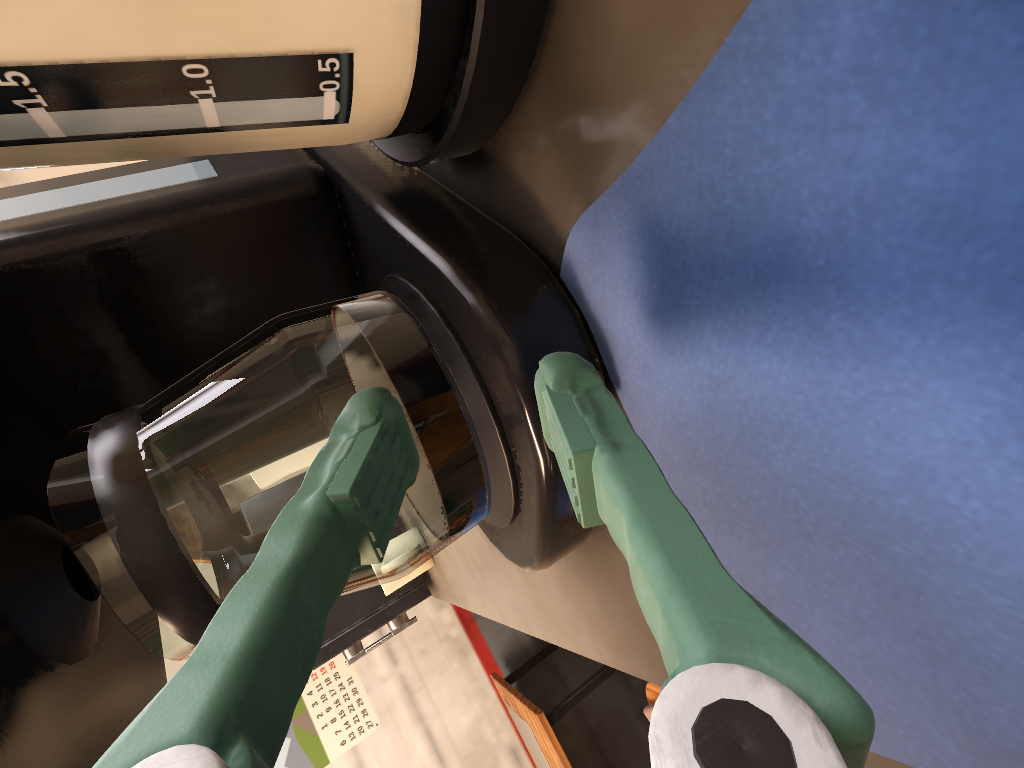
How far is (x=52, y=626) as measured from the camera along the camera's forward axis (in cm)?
16.3

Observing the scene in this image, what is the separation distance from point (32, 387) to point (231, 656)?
0.761 ft

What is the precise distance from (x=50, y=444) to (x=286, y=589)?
0.23 meters

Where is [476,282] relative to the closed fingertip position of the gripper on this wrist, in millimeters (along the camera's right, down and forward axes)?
(-2, -45, 30)

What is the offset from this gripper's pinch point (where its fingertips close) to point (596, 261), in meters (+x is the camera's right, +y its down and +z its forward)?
(0.037, -0.049, 0.018)

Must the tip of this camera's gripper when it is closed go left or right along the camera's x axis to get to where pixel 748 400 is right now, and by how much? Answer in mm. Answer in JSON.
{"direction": "right", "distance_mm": 72}

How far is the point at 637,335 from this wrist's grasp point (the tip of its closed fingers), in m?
0.06

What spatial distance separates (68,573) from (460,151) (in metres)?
0.23

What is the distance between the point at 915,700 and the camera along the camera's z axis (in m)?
0.12

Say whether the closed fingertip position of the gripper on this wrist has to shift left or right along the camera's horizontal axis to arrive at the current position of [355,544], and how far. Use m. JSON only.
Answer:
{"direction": "left", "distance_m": 0.024}

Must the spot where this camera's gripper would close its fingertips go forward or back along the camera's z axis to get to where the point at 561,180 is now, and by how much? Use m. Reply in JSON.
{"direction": "forward", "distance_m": 0.019}

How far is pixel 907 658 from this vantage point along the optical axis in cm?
11.6

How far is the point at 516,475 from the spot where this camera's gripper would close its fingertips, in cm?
6.6

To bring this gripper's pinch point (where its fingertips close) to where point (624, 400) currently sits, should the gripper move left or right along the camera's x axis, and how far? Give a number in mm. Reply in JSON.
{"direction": "right", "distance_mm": 50}

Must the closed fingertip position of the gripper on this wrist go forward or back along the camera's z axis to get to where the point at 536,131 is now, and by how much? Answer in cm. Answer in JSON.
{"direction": "forward", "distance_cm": 1.9}

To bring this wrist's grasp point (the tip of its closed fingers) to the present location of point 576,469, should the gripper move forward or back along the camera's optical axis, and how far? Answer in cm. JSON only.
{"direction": "back", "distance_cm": 3.7}

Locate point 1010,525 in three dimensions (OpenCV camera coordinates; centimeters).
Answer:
(9.0, 2.6, 8.7)

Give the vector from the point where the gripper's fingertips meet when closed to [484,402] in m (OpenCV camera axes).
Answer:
(0.000, -0.003, 0.047)

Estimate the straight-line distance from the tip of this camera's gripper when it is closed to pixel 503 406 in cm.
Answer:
4.1

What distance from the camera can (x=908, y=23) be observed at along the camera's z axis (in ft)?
0.23
